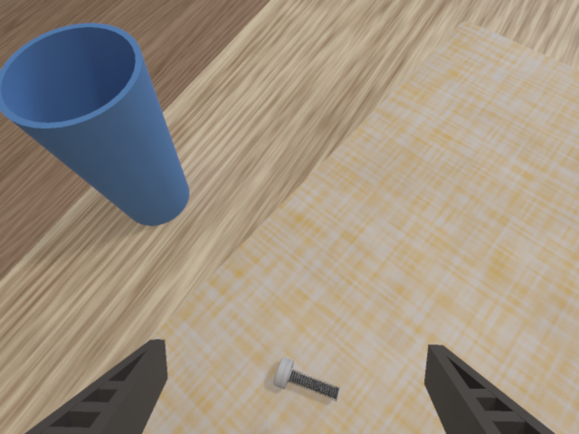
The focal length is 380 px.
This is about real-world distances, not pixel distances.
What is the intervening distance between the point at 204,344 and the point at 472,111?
0.255 meters

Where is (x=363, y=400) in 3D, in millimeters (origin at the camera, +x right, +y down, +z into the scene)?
(40, 99, 206)

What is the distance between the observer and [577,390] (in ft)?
0.668

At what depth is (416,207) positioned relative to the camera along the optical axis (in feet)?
0.845

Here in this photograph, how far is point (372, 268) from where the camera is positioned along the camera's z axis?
9.44 inches

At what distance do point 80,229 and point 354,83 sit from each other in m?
0.236

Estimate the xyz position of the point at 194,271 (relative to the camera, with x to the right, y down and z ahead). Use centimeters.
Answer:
(-6.1, 3.5, 24.6)

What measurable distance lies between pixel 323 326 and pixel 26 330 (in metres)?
0.181

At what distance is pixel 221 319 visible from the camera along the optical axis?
22.9 centimetres

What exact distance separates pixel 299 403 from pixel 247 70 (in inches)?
10.24

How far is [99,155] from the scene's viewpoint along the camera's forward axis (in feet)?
0.590

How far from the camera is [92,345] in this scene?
0.746 feet

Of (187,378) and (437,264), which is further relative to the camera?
(437,264)

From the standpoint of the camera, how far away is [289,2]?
14.41 inches

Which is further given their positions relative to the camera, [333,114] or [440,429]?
[333,114]

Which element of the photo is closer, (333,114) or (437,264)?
(437,264)

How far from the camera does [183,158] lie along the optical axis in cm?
28.7
